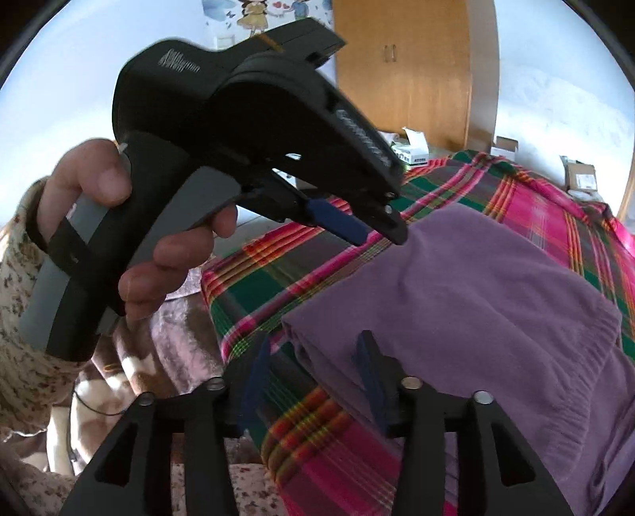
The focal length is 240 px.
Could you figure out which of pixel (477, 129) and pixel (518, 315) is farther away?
Pixel (477, 129)

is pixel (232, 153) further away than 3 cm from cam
Yes

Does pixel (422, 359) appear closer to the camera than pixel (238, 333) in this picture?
Yes

